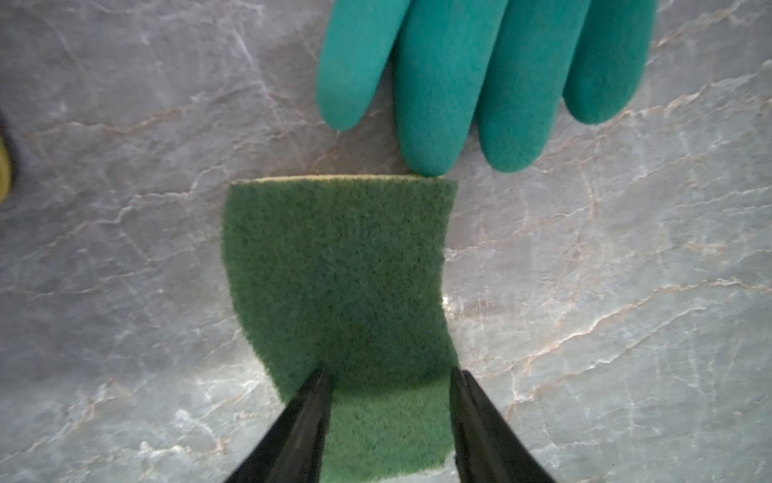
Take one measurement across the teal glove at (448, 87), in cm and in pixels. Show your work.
True size ≈ 9.1 cm
Endpoints: (317, 87), (636, 87)
Size in pixels = 636 - 317 = 319 px
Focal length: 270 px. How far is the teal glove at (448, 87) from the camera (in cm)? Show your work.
Distance from the camera = focal length × true size / size in pixels = 270 × 9.1 / 319 = 7.7 cm
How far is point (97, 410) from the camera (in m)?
0.114
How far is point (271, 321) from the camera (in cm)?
8.5
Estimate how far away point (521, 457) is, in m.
0.063
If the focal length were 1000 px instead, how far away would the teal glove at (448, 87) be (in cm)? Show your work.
Distance from the camera = focal length × true size / size in pixels = 1000 × 9.1 / 319 = 28.5 cm
